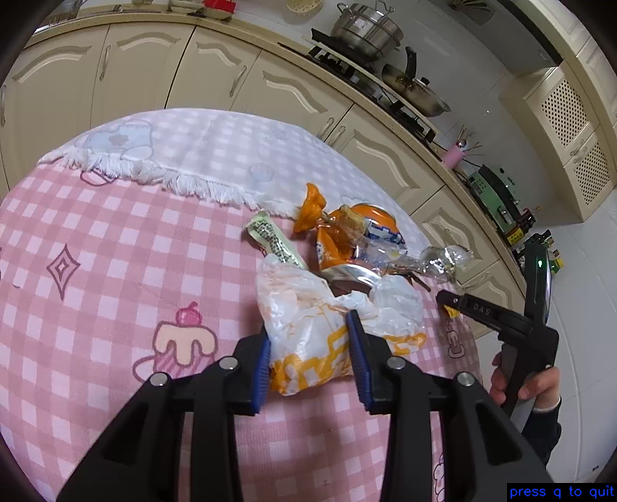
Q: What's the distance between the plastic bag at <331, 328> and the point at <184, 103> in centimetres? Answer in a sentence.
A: It comes to 117.3 centimetres.
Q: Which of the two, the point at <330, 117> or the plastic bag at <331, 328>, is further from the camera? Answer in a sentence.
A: That's the point at <330, 117>.
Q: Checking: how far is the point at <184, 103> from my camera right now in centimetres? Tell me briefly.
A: About 80.3 centimetres from the camera.
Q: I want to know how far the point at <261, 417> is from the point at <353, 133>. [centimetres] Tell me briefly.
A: Straight line: 80.3 centimetres.
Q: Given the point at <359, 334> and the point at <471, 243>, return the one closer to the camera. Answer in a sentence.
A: The point at <359, 334> is nearer.
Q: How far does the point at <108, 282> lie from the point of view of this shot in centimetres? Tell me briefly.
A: Depth: 9.7 centimetres.
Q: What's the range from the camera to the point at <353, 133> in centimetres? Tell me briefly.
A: Maybe 70.8 centimetres.
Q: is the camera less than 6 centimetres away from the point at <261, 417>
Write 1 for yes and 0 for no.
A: 0
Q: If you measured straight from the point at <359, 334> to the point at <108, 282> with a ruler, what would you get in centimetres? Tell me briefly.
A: About 13.6 centimetres.
